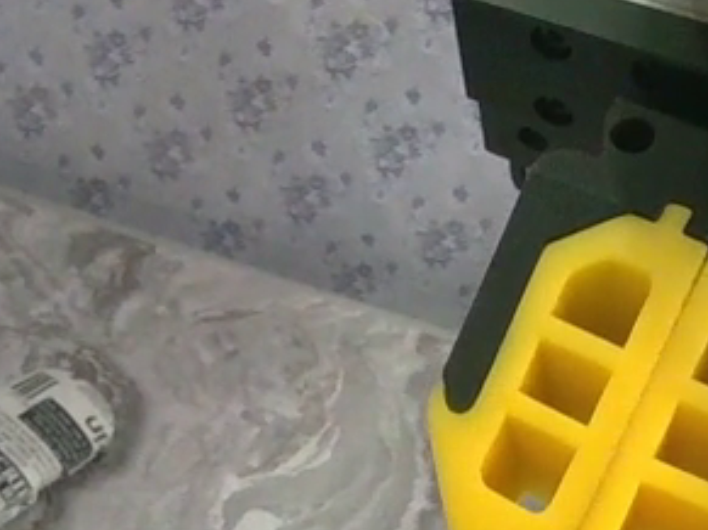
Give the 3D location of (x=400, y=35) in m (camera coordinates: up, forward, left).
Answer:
(0.165, 0.692, -0.034)

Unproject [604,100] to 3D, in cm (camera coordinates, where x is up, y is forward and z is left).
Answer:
(2.4, 14.2, -3.7)

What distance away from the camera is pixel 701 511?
0.372 feet

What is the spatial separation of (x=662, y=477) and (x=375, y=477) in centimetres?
48.5

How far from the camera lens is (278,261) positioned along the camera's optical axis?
811 millimetres

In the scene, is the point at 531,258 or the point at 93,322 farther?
the point at 93,322

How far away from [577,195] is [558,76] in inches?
1.02

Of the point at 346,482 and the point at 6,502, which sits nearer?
the point at 6,502

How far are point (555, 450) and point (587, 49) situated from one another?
56mm

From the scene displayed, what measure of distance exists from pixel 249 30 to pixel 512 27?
596 millimetres

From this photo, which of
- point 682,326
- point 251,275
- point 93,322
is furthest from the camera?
point 251,275

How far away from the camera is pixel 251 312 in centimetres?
69.0

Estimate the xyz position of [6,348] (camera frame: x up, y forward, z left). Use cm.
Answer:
(-5.3, 59.9, 21.7)

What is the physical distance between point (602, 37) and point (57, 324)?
21.65 inches

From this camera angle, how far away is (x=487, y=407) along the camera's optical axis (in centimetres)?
12.5

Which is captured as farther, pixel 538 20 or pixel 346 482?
pixel 346 482

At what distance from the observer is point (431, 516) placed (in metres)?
0.573

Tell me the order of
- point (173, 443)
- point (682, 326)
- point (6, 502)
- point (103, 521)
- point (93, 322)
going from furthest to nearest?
1. point (93, 322)
2. point (173, 443)
3. point (103, 521)
4. point (6, 502)
5. point (682, 326)

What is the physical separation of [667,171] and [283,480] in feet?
1.549

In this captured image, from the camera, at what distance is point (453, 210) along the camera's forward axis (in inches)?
29.74

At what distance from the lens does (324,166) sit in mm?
756

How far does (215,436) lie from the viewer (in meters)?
0.582

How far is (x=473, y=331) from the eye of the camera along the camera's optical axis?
128 mm
